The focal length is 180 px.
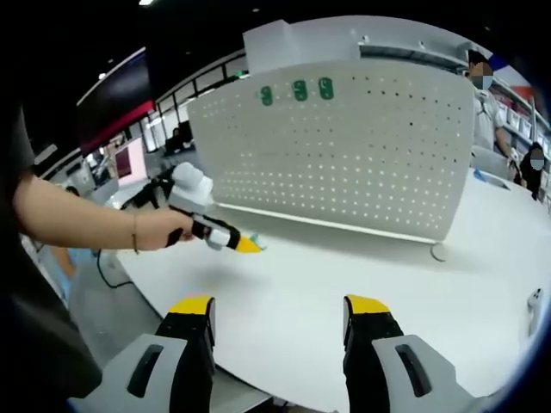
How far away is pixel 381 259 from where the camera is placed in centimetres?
32.4

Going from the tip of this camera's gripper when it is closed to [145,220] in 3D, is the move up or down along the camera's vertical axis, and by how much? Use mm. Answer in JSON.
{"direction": "up", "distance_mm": 44}

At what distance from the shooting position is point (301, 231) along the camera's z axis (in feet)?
1.446

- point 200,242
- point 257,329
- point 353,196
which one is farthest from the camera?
point 200,242

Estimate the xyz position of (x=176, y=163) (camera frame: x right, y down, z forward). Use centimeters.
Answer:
(-163.9, -79.7, 253.3)

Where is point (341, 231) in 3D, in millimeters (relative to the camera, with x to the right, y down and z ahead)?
(149, 44, 418)

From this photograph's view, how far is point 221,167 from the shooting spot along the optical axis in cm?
51.4

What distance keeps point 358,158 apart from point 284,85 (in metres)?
0.208

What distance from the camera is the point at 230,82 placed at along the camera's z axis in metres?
3.141

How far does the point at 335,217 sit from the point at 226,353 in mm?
366

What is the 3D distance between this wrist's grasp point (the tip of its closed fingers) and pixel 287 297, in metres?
0.193

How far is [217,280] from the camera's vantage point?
347 millimetres

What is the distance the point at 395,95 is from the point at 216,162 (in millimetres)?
492

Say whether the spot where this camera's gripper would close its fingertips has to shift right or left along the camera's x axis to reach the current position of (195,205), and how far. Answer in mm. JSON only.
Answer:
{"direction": "left", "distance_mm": 145}

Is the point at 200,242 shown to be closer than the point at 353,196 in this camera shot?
No

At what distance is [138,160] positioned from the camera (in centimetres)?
68.7

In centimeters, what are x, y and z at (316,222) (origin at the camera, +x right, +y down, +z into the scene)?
(9.5, 2.3, 45.7)

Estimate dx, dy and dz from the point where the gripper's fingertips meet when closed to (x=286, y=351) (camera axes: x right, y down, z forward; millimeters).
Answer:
(0, 148, 84)

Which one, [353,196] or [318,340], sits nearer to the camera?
[318,340]

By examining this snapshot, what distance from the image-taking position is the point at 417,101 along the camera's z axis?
0.653 ft

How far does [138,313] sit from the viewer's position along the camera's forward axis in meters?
0.274

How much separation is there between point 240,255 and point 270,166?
0.223 m

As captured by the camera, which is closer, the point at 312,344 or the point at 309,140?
the point at 312,344

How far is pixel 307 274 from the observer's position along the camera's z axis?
33.1cm

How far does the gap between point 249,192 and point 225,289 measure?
0.284 m

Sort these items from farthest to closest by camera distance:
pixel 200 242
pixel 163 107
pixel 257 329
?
pixel 163 107
pixel 200 242
pixel 257 329

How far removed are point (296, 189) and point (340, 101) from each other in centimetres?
23.0
